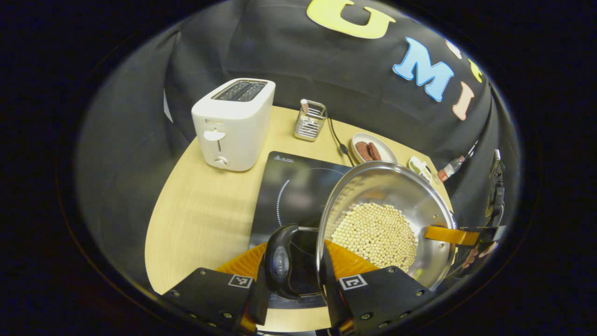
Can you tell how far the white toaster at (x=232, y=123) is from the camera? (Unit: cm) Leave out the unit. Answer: 16.7
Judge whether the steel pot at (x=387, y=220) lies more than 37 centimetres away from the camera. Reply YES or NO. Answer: NO
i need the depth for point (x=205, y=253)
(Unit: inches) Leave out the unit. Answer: 6.1
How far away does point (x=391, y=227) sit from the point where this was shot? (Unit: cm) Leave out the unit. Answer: 20.6
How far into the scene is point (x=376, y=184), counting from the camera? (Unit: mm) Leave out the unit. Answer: 221
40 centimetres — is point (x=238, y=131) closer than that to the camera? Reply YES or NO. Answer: YES
